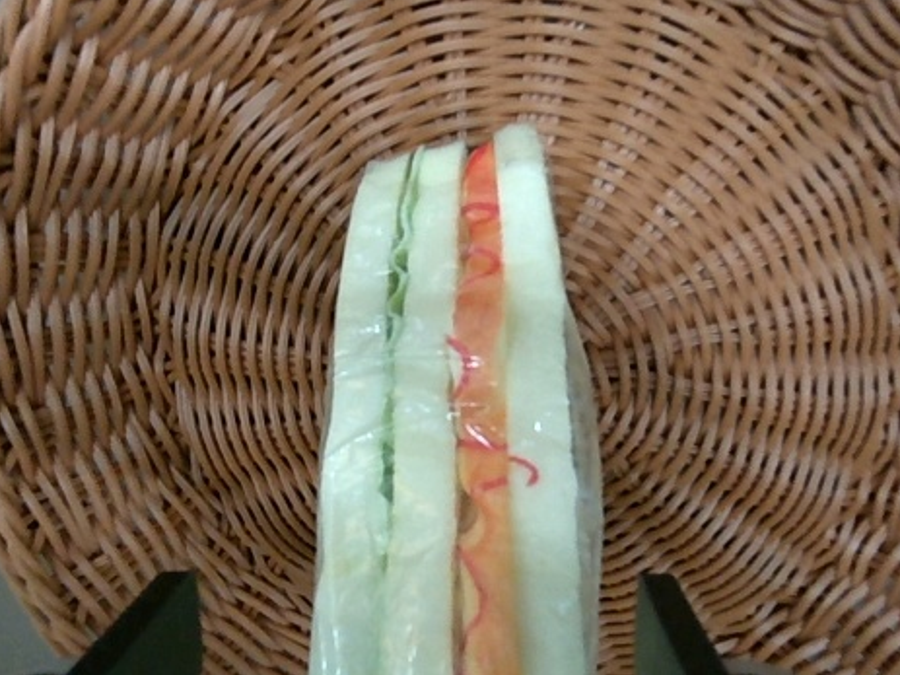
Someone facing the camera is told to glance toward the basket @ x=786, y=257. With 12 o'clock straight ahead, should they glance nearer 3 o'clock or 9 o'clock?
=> 9 o'clock
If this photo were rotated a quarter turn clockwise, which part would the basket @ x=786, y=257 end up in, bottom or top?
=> bottom
